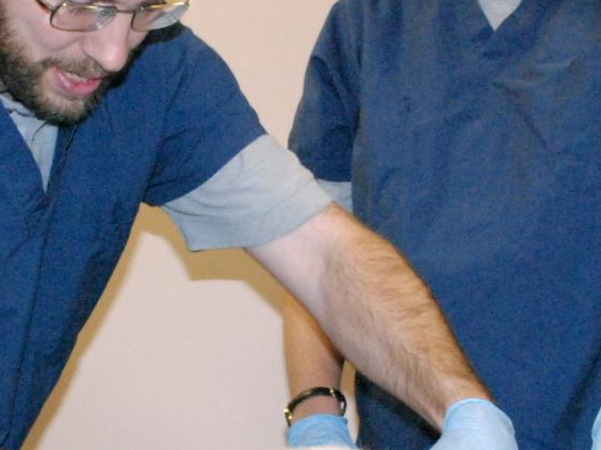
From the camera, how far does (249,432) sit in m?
2.25

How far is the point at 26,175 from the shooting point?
4.39 ft

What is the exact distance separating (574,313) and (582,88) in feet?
0.91

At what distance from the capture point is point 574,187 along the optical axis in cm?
155

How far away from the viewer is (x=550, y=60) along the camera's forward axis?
1600 mm

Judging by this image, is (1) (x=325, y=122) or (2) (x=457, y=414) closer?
(2) (x=457, y=414)

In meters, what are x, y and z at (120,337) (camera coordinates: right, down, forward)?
(-0.33, 0.21, 2.23)

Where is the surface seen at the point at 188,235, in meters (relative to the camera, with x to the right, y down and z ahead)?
(-0.14, 0.01, 1.57)

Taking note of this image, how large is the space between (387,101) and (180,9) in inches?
17.4

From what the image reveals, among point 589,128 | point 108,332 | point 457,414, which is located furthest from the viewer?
point 108,332

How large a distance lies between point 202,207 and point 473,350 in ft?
1.22

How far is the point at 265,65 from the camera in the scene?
2229 mm

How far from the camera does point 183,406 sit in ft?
7.34

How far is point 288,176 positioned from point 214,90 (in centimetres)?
14

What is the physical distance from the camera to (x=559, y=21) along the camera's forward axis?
1.62 m

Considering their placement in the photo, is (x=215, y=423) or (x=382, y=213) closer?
(x=382, y=213)

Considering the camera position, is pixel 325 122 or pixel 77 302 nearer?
pixel 77 302

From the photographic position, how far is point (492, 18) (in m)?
1.69

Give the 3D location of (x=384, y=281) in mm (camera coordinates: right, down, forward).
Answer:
(94, 64, 1429)

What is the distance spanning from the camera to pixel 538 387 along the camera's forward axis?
5.01 feet

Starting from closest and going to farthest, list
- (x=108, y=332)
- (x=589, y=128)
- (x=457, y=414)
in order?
(x=457, y=414) → (x=589, y=128) → (x=108, y=332)

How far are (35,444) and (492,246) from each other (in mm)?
1053

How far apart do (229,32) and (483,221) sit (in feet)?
2.70
